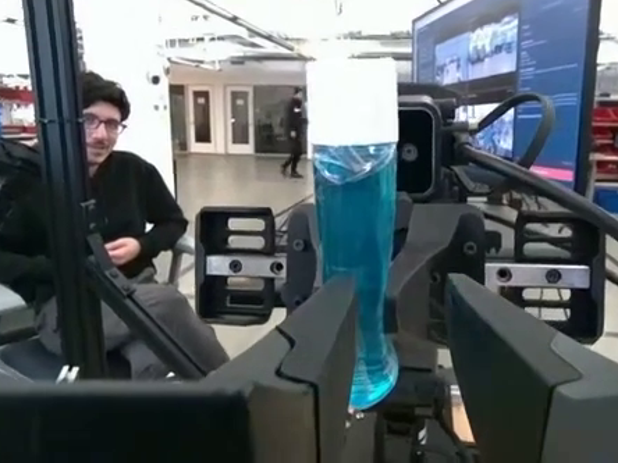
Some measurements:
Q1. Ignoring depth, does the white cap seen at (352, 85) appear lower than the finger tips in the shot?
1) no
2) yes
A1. 1

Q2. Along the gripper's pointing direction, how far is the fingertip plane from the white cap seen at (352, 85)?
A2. 0.4 inches.

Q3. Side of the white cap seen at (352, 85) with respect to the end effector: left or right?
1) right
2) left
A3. 2

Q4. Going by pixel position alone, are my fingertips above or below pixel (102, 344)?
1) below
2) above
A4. 2

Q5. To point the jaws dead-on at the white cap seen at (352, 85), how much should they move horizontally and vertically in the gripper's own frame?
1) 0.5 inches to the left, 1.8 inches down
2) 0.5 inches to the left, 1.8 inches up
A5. 2

